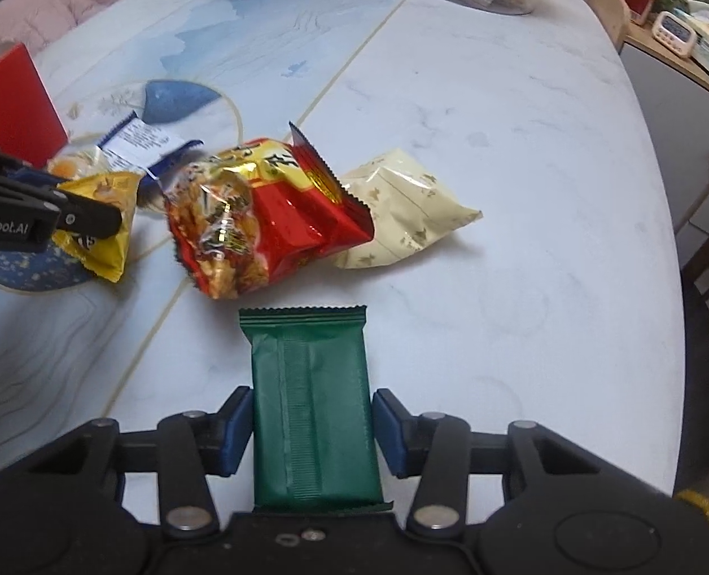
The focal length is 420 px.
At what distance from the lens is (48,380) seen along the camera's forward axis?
0.595 ft

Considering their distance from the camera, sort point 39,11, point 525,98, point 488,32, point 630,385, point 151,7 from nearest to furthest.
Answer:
point 630,385
point 525,98
point 488,32
point 151,7
point 39,11

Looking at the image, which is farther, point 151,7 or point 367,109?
point 151,7

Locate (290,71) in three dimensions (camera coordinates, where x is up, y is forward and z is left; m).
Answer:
(0.197, 0.343, 0.054)

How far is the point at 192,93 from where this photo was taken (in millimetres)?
323

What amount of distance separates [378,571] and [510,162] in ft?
0.970

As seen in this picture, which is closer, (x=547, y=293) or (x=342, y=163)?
(x=547, y=293)

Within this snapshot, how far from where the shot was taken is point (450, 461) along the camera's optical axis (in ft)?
0.253

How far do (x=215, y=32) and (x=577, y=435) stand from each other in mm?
501

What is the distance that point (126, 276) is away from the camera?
219mm

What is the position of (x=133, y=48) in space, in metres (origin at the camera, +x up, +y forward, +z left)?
(0.287, 0.386, 0.252)

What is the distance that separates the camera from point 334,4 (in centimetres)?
44.9

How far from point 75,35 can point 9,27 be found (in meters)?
0.593

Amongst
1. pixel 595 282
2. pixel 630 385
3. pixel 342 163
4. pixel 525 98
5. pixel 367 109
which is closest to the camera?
pixel 630 385

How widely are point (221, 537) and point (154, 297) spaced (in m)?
0.189

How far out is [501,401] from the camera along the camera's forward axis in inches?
7.58

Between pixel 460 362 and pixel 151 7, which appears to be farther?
pixel 151 7

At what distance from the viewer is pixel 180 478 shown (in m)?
0.065

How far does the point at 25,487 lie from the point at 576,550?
0.289ft

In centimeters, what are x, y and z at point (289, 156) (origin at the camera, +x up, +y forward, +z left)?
(6.5, 20.0, 3.1)

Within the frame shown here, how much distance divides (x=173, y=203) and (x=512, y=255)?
0.193 metres

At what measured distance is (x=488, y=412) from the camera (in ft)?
0.620

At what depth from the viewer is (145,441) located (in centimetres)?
8.4
